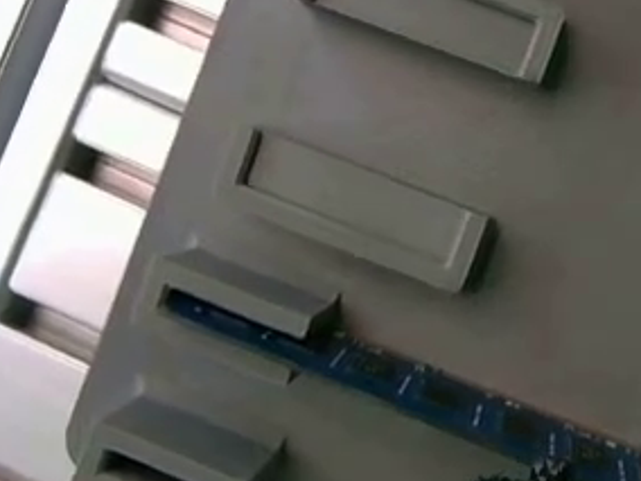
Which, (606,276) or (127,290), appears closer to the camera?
(606,276)

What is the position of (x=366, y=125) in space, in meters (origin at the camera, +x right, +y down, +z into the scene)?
(0.011, -0.026, 0.202)

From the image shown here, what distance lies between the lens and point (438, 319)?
20.1cm

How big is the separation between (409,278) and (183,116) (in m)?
0.064

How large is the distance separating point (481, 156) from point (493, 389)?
5.2 cm

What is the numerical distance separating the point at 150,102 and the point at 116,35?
0.018 metres

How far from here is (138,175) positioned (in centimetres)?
22.4

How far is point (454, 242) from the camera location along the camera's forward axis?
0.617 feet

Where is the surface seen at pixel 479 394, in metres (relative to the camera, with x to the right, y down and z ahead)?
(0.035, 0.033, 0.196)

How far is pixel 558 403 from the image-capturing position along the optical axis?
0.196m

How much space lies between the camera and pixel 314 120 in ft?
0.669

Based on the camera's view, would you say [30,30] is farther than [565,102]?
Yes

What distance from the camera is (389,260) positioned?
0.190 meters

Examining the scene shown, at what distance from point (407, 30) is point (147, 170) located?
7.3cm

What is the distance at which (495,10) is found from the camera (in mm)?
184

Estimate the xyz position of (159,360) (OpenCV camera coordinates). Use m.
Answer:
(-0.036, 0.027, 0.215)

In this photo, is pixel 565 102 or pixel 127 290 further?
pixel 127 290

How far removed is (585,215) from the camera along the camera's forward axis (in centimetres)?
19.2

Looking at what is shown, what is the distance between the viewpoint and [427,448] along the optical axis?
20.4 cm

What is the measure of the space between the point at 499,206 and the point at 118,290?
0.090m

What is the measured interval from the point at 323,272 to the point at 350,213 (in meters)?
0.018
